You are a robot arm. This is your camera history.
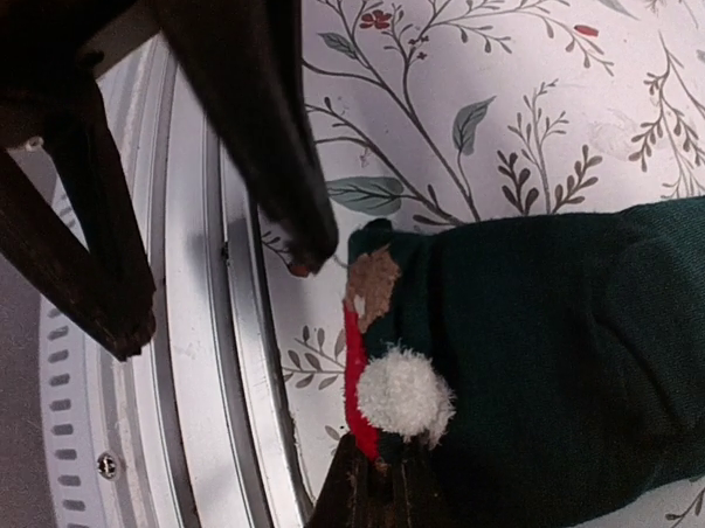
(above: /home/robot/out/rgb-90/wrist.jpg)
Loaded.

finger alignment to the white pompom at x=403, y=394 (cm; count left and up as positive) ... (-0.4, +2.7)
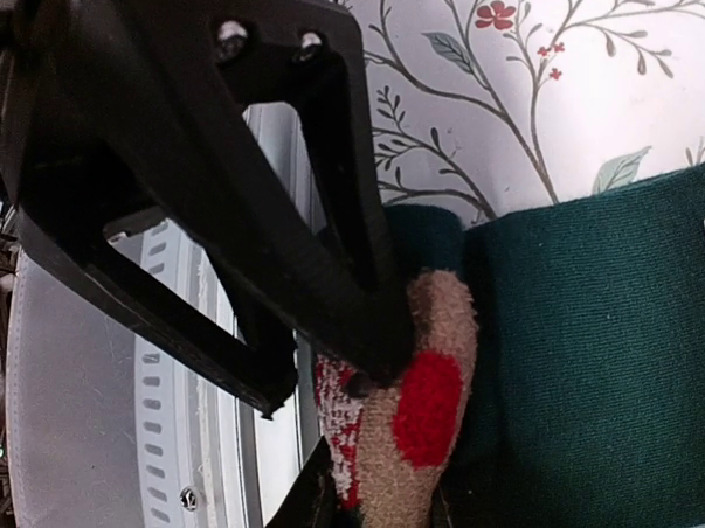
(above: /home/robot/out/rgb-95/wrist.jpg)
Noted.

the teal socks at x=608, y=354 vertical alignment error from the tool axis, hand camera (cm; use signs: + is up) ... +3.2
